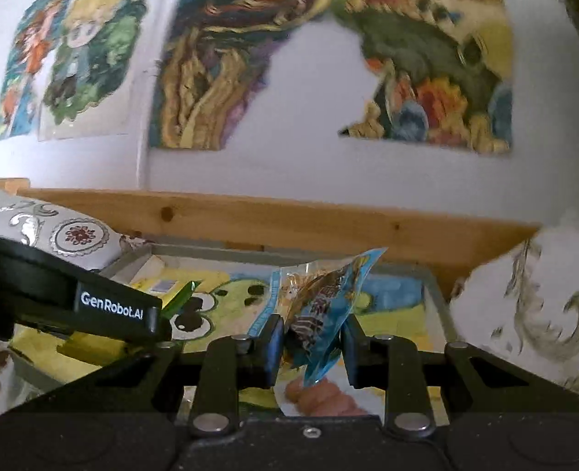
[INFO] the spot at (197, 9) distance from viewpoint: 446 mm
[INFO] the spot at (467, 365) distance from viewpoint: 74 mm
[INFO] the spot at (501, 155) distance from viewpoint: 383 mm
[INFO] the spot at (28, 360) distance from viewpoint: 193 mm
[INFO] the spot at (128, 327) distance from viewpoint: 122 mm
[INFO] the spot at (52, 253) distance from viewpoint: 319 mm
